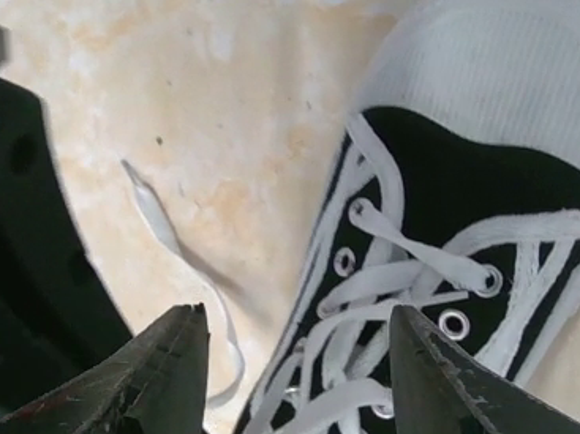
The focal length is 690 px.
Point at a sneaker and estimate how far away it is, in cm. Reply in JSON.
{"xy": [495, 158], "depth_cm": 18.5}
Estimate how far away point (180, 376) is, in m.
0.115
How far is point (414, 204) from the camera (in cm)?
19.7
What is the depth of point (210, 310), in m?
0.323
